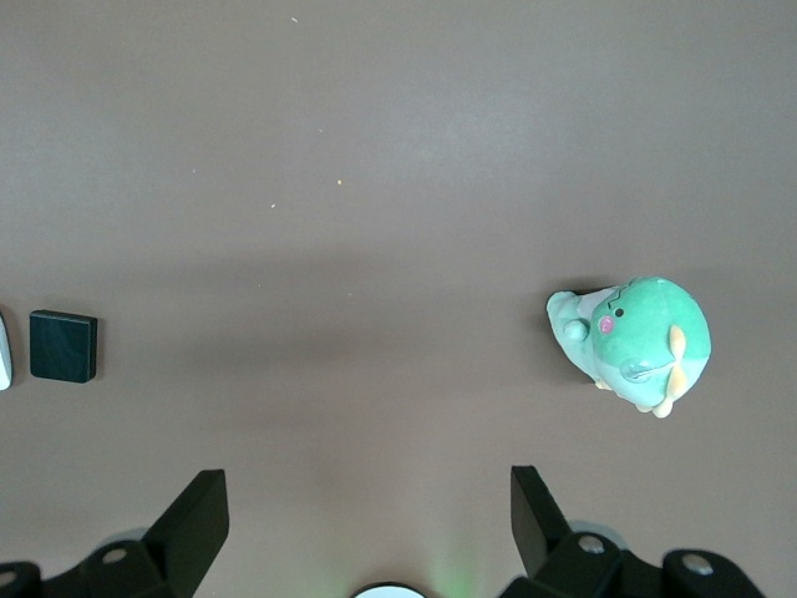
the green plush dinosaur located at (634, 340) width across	0.139 metres
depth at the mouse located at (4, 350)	0.597 metres
